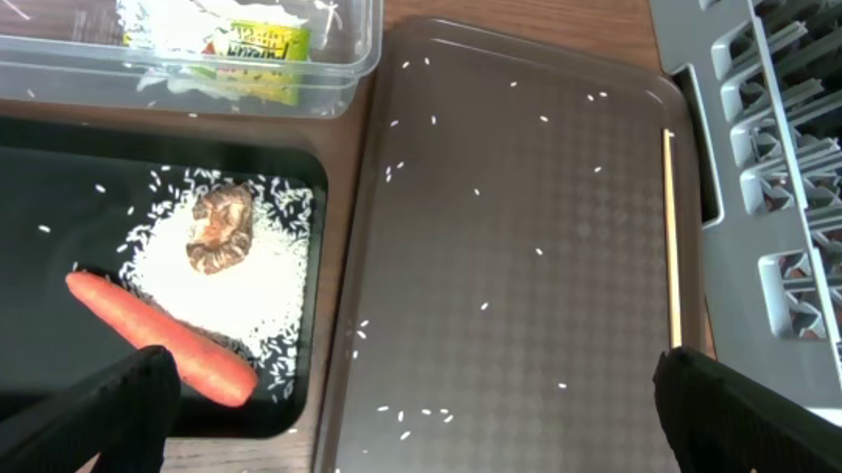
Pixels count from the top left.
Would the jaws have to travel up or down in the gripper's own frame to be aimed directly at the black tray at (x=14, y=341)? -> down
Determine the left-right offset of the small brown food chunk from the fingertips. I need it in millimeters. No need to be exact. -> left by 134
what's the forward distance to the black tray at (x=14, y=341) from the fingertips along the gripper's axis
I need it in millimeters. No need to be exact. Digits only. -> 171
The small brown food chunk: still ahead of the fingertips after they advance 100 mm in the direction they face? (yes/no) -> yes
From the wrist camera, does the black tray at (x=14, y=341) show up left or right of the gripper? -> left
